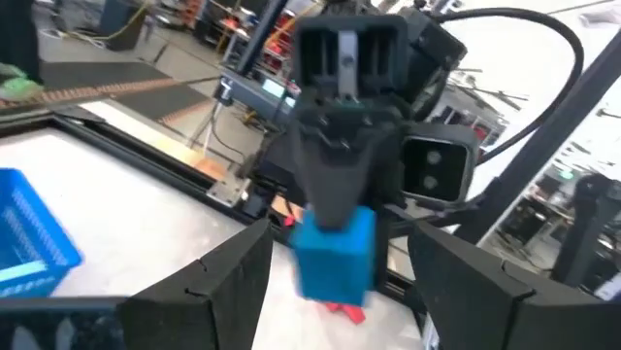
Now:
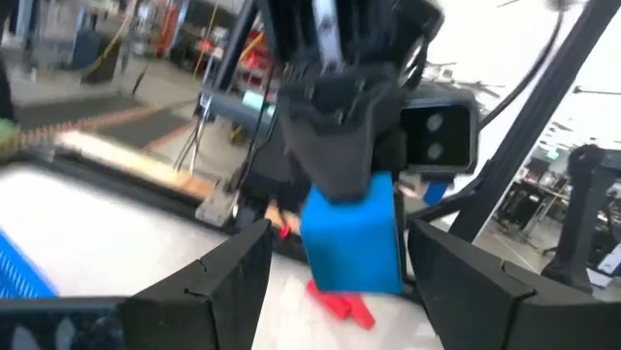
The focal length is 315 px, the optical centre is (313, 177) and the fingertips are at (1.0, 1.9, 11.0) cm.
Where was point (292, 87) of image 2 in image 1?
[308, 111]
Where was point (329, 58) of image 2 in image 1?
[345, 90]
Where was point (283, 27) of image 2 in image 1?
[309, 51]
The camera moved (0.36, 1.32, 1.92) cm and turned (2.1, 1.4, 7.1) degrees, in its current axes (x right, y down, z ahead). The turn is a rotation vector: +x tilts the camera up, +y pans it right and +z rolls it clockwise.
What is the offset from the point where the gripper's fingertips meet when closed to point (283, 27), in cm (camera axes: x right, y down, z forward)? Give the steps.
Same point in image 1: (309, 51)
Lens distortion: small
With the camera's turn undone = (309, 51) rotated by (-2.1, -1.4, -7.1) degrees = (287, 66)
Parallax in y = 66 − 27 = 39 px
Pixels from centre = 66 − 177 = -111 px
Depth = (focal length × move down − pixels from centre × move ahead) / parallax = (315 × 1.32 − (-111) × 1.92) / 39 = (415.8 − (-213.12)) / 39 = 628.92 / 39 = 16.1 cm
Right of the camera = (x − centre x) × depth / focal length = (283 − 313) × 16.1 / 315 = -1.5 cm
Down from the camera = (y − centre y) × depth / focal length = (27 − 177) × 16.1 / 315 = -7.7 cm
Offset = (right, down, depth) − fingertips = (-1.5, -7.7, 16.1) − (1.0, 1.9, 11.0) = (-2.5, -9.6, 5.1) cm
Between the fingers? no
